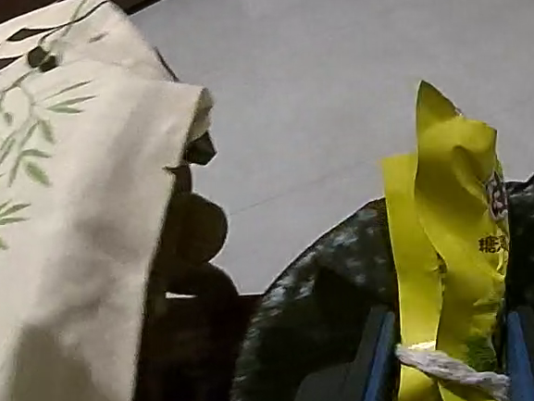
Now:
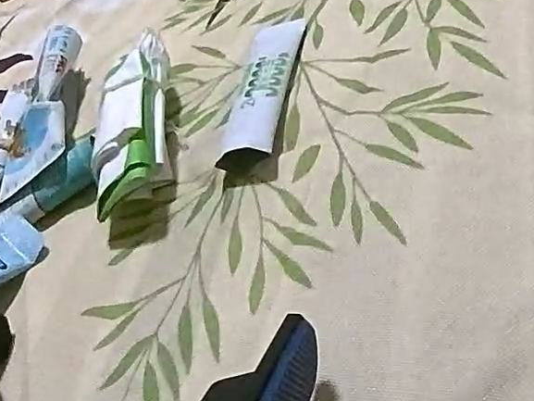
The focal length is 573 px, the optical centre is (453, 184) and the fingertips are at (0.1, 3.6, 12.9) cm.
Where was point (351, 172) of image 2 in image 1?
out of view
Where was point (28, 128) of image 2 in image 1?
out of view
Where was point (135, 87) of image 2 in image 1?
out of view
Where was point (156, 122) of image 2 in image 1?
out of view
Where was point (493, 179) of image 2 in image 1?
[11, 273]
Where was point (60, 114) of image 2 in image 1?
out of view
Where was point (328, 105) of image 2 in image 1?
out of view
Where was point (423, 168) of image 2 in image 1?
out of view
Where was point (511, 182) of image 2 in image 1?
[21, 274]
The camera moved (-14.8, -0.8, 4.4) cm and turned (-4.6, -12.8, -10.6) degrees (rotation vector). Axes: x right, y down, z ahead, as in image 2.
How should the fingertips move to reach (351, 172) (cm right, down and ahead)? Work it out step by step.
In image 1: out of view, so can't triangulate
Depth ≈ 17.7 cm
Right of the camera = (x - centre x) × depth / focal length = (351 - 453) × 17.7 / 573 = -3.2 cm
Down from the camera = (y - centre y) × depth / focal length = (172 - 184) × 17.7 / 573 = -0.4 cm
From the fingertips = (right, down, depth) - fingertips = (-3.2, -0.4, 17.7) - (0.1, 3.6, 12.9) = (-3.3, -4.0, 4.8) cm
Would closing now pinch that exact spot? no
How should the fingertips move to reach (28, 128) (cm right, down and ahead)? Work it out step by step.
In image 1: out of view, so can't triangulate
Depth ≈ 18.8 cm
Right of the camera ≈ -17.6 cm
Down from the camera ≈ -2.3 cm
From the fingertips = (right, down, depth) - fingertips = (-17.6, -2.3, 18.8) - (0.1, 3.6, 12.9) = (-17.7, -5.9, 5.9) cm
Would closing now pinch that exact spot? no
